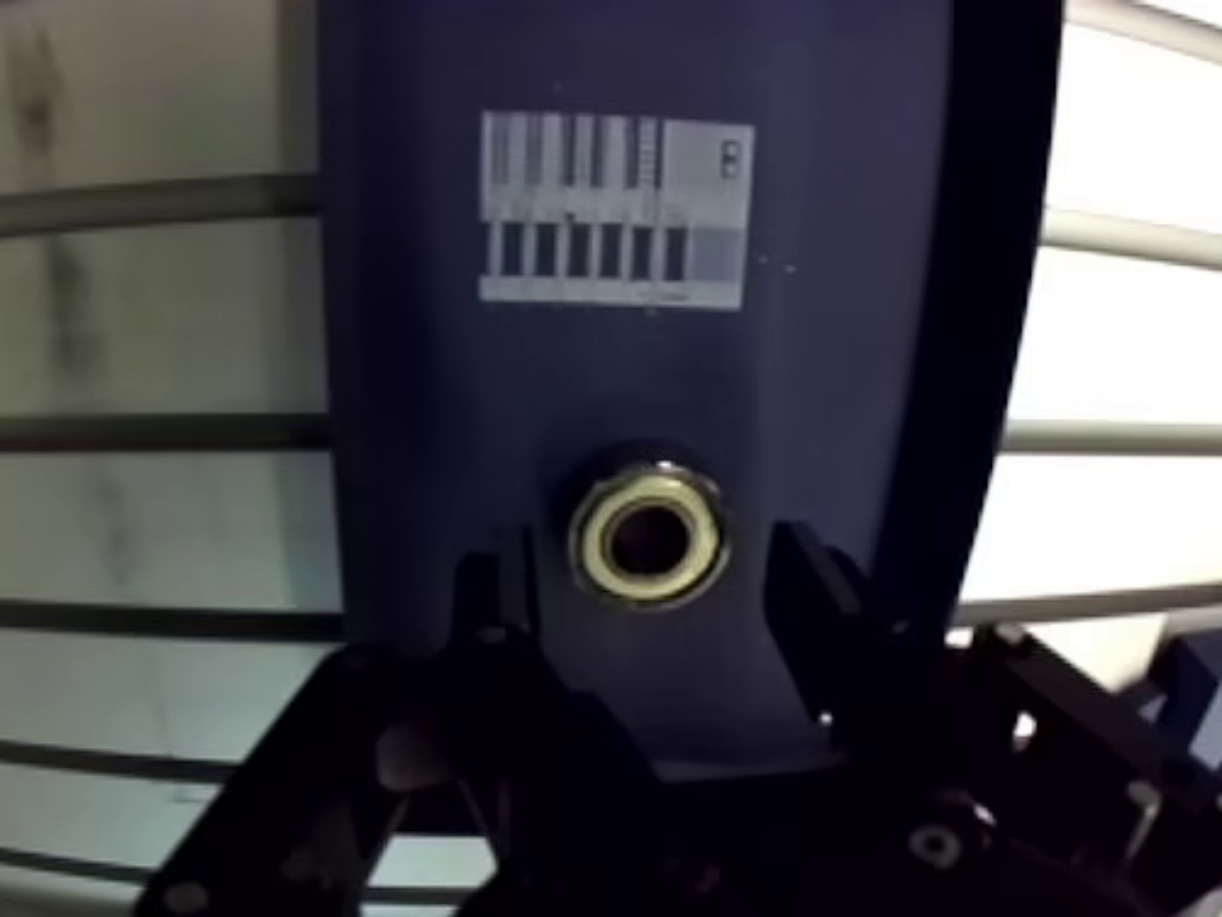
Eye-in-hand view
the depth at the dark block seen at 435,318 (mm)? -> 176 millimeters.
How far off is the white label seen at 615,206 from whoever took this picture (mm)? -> 166 millimeters.
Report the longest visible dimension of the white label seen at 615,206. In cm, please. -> 5.1 centimeters.
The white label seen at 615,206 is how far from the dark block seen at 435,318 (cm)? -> 4.0 centimeters.
